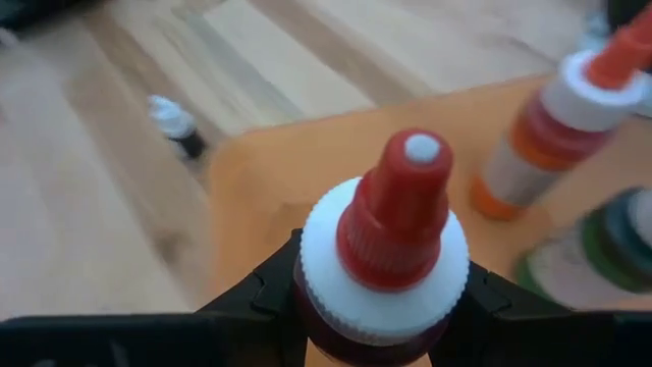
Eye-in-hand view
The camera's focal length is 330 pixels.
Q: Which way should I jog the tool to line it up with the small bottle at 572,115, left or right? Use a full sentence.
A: The side of the gripper that the small bottle at 572,115 is on is the right.
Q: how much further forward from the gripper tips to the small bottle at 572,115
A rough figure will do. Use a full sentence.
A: In the pointing direction, the distance still to close between the jaws and the small bottle at 572,115 is 3cm.
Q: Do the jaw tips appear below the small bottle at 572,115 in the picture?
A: Yes.
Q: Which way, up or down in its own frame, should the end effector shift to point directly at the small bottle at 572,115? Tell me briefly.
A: Shift up.
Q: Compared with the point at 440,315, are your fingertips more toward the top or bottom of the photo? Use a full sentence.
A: The fingertips are closer to the top edge than the point at 440,315.
